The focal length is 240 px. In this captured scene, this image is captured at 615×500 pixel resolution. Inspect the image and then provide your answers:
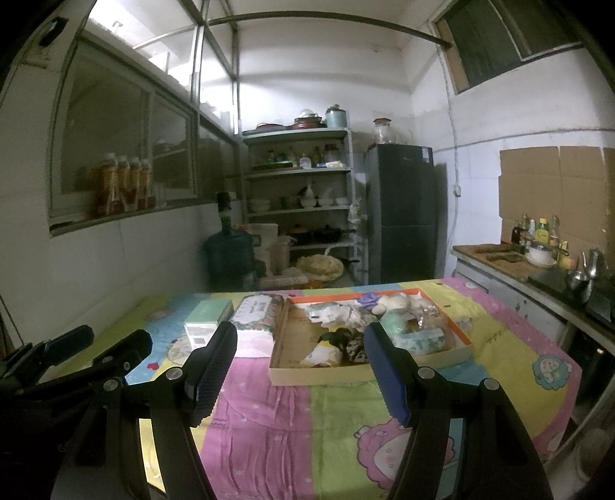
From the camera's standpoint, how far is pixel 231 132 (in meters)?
2.044

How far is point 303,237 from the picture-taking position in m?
2.220

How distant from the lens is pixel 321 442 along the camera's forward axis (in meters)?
0.200

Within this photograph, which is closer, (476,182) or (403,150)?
(476,182)

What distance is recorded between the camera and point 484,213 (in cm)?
143.1

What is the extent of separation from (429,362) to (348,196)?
2155 millimetres

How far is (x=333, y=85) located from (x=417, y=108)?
3.305 ft

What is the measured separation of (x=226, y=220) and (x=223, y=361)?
3.798ft

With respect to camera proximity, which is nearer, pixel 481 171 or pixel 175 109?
pixel 175 109

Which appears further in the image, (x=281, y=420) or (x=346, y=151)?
(x=346, y=151)

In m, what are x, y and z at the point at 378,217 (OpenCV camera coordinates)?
(0.675, -0.397, 2.015)

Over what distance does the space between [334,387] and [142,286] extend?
2.174ft

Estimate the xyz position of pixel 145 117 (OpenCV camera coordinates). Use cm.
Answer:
(-65.2, -60.0, 68.0)

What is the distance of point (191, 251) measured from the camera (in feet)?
3.379

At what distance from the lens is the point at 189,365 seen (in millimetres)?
80

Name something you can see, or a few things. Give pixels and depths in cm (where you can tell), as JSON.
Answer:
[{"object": "green ball", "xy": [394, 322], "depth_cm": 33.0}, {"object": "shallow cardboard tray", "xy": [369, 375]}, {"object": "white plush", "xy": [396, 302], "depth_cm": 39.4}, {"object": "dark patterned cloth", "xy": [352, 343], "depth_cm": 32.6}]

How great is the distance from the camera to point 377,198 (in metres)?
1.978

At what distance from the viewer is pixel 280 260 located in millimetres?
1684
